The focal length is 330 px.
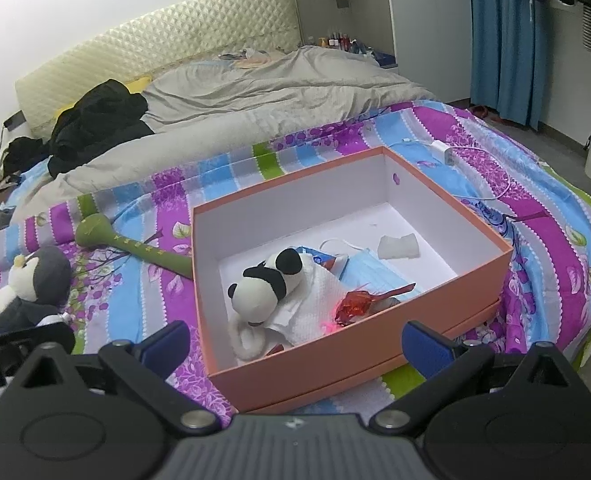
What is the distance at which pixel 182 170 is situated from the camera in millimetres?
765

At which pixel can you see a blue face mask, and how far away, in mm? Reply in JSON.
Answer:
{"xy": [363, 272], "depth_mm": 482}

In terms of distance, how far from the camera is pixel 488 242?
0.35m

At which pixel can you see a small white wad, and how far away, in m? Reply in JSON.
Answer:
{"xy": [398, 246], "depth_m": 0.494}

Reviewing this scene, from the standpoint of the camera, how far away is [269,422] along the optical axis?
0.06 m

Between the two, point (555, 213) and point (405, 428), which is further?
point (555, 213)

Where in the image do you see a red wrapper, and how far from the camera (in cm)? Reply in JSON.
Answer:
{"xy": [358, 304], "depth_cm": 40.3}

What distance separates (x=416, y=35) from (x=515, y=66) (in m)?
0.73

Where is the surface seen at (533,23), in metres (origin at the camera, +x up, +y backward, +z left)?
(1.330, -1.286, -1.449)

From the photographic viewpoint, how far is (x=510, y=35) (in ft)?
4.93

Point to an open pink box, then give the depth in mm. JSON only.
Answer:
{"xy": [336, 370], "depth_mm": 319}

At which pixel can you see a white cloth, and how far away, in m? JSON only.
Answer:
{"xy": [314, 308], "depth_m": 0.425}

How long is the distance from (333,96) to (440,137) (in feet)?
1.13

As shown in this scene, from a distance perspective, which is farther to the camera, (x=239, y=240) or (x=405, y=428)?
(x=239, y=240)

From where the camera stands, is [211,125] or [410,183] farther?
[211,125]

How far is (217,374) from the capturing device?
0.895ft

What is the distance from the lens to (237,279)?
1.759ft

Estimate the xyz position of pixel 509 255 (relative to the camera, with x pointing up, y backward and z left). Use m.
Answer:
(-0.017, -0.307, -0.233)

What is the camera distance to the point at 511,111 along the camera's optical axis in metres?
1.84

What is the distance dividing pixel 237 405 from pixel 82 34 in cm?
217.3

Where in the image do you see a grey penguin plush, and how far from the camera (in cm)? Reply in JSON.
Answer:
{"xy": [28, 290], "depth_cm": 49.2}

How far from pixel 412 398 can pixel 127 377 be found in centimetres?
6.5

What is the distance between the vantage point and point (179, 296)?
0.53 m
